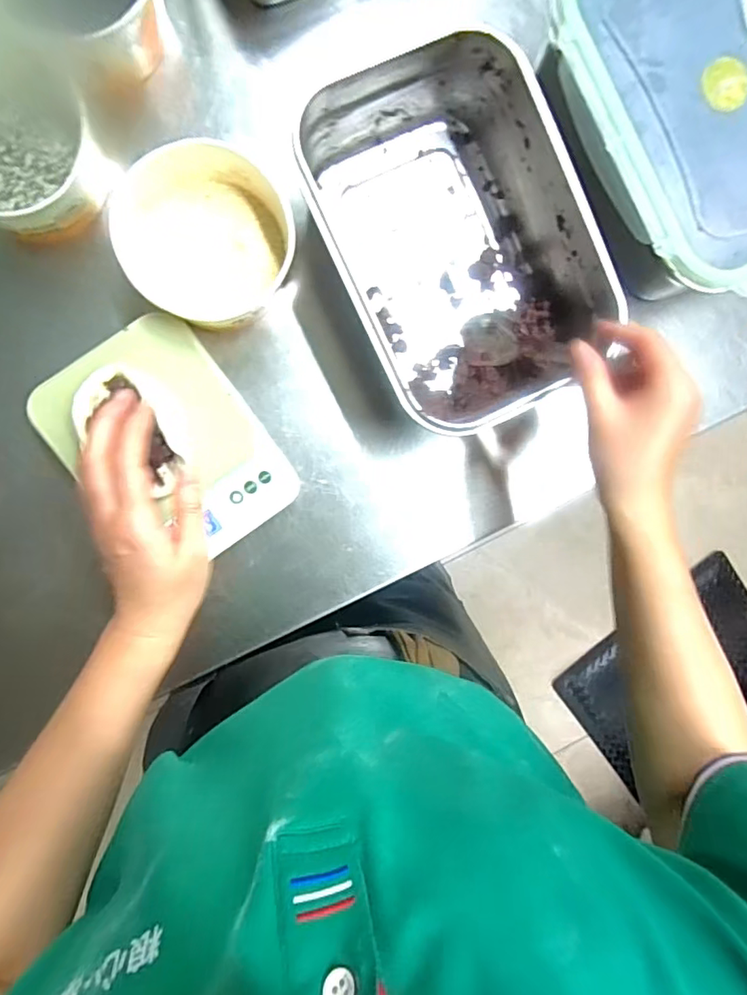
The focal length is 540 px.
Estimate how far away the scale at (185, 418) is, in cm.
44.3
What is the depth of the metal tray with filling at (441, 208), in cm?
45.4
